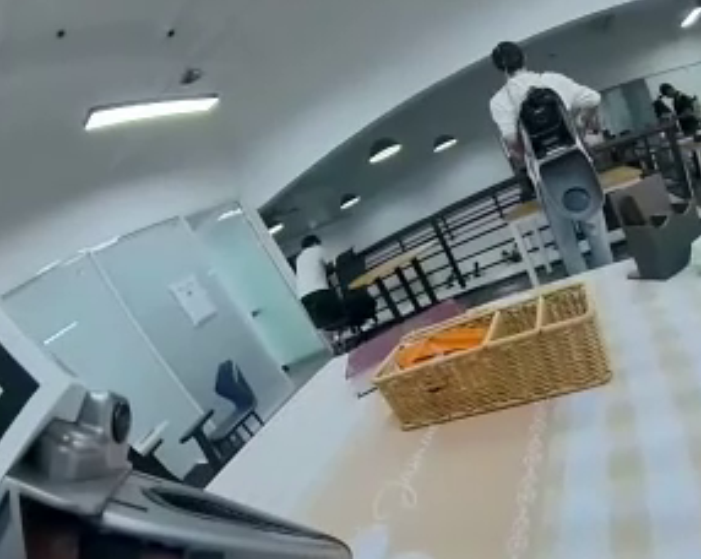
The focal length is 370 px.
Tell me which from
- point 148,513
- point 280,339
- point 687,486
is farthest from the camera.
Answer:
point 280,339

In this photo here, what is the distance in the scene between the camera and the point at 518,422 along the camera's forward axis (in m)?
0.375

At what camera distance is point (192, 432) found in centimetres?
170.4

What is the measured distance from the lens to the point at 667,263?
1.643ft

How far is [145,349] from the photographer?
305.8 centimetres

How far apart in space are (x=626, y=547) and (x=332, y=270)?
13.530 ft

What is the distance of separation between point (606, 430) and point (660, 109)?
200.72 inches

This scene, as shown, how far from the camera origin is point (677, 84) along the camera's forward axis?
3.409 m

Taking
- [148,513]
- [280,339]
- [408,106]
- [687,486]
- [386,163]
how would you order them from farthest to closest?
[386,163] > [280,339] > [408,106] > [687,486] > [148,513]

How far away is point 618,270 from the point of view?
2.116ft

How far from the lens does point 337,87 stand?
12.485ft

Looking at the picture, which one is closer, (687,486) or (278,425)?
(687,486)

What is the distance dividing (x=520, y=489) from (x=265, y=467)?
557mm

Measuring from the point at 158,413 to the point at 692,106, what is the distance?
235.43 inches

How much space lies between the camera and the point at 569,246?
2084 millimetres

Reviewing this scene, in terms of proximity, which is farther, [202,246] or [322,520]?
[202,246]

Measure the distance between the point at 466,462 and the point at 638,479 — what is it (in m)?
0.194

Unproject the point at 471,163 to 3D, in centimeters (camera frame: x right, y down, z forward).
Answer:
(137.0, -145.5, 444.2)

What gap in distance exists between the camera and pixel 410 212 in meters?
4.902

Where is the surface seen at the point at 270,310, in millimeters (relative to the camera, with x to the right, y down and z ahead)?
(-902, 325, 4401)

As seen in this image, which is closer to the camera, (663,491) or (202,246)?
(663,491)

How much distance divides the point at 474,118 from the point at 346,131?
60.29 inches

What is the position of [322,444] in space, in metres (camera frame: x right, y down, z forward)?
(-0.062, 0.287, 0.632)
